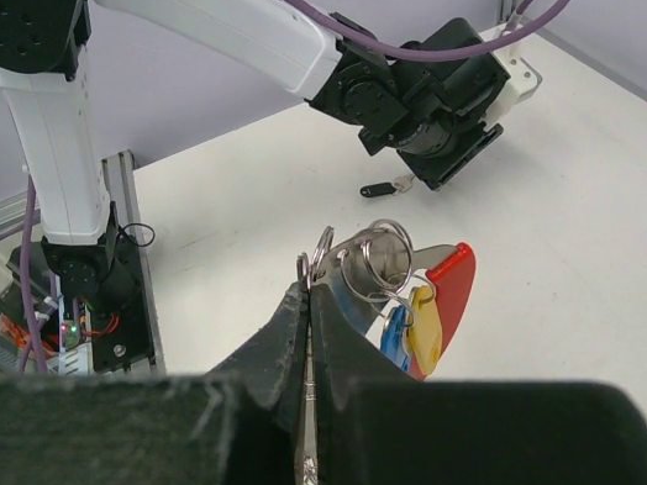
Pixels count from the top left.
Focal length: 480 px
Question: How far away does the surface at (x=498, y=4) sit from the point where this was shot? Roughly is fine.
Answer: Approx. 0.87 metres.

Question: Need to know the nearer one: the surface at (x=492, y=116) or the surface at (x=421, y=112).
Answer: The surface at (x=421, y=112).

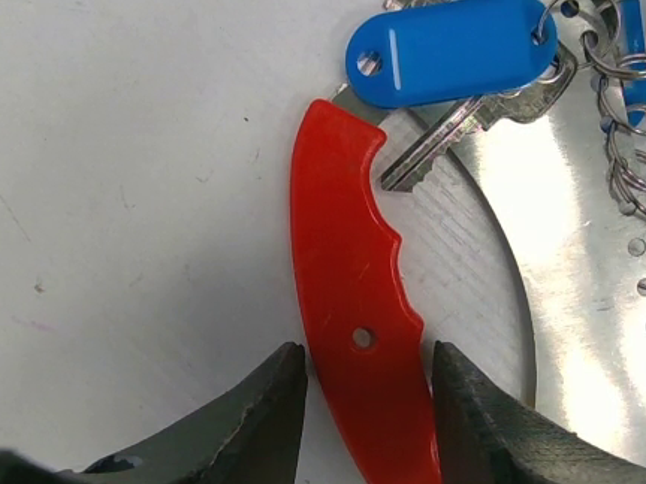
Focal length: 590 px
Question: How far away does the surface at (x=60, y=417) sit from the point where this was shot? Roughly is fine.
Answer: Approx. 0.16 metres.

Question: Need to know the nearer one: the surface at (x=205, y=465) or the surface at (x=583, y=430).
Answer: The surface at (x=205, y=465).

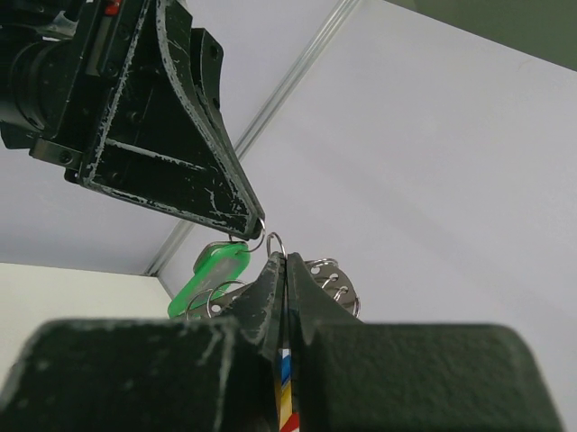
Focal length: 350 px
Question: How far away does the surface at (x=82, y=249) sit from the point where this was shot? Roughly is fine.
Answer: Approx. 0.83 metres.

Question: Need to know the nearer one: the surface at (x=22, y=69) or the surface at (x=325, y=47).
Answer: The surface at (x=22, y=69).

